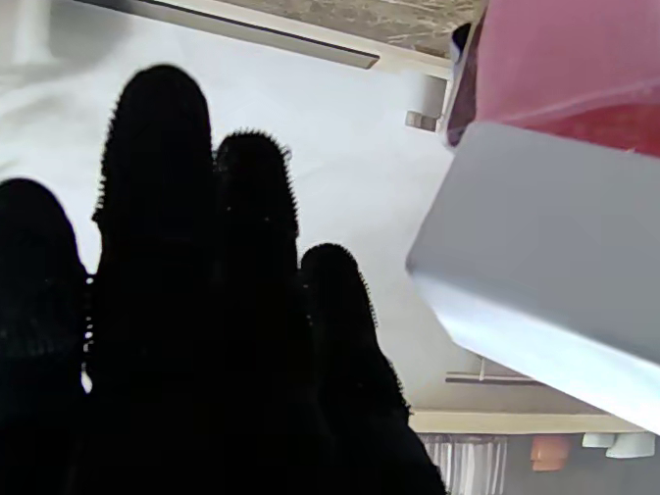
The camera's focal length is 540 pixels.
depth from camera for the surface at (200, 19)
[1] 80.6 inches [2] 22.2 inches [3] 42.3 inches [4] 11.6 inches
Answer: 2
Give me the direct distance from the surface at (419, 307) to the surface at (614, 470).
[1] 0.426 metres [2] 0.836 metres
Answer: 1
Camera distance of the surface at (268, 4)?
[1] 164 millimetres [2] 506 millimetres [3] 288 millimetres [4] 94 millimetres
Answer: 2
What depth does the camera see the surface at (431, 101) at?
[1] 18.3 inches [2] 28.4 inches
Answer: 2
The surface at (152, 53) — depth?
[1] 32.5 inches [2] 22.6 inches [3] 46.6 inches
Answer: 2
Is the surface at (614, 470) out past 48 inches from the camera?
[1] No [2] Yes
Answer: 1
